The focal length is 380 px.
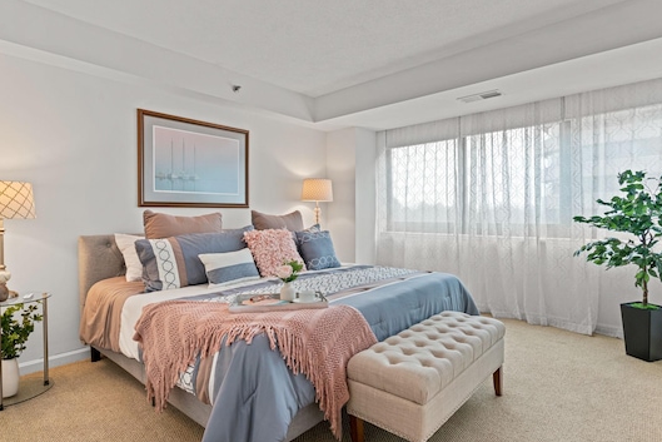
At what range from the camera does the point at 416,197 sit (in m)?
4.98

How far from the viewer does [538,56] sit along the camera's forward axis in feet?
9.44

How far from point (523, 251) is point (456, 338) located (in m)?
2.34

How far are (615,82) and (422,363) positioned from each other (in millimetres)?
3142

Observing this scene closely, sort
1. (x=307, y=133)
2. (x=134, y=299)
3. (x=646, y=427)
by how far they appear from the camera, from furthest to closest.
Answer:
(x=307, y=133) → (x=134, y=299) → (x=646, y=427)

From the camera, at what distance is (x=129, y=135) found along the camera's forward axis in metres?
3.49

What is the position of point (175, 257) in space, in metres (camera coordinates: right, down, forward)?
(-1.14, 0.27, 2.93)

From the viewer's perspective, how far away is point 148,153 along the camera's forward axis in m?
3.59

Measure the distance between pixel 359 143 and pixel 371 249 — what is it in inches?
57.5

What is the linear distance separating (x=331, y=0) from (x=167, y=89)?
1847mm

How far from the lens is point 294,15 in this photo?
108 inches

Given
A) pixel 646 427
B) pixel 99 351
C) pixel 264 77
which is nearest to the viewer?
pixel 646 427

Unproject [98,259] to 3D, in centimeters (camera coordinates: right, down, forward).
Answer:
(-186, 31, 322)

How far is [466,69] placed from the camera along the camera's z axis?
3.32m

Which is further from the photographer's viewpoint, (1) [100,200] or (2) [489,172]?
(2) [489,172]

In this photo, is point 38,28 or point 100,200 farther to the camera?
point 100,200

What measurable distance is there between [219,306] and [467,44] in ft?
9.34

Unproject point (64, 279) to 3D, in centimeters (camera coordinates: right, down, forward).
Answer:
(-209, 46, 317)

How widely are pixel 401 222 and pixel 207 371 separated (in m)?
3.72

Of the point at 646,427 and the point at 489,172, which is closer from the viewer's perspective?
the point at 646,427

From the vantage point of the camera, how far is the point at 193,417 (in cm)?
207

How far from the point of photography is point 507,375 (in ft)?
8.99

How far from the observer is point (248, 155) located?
14.3ft
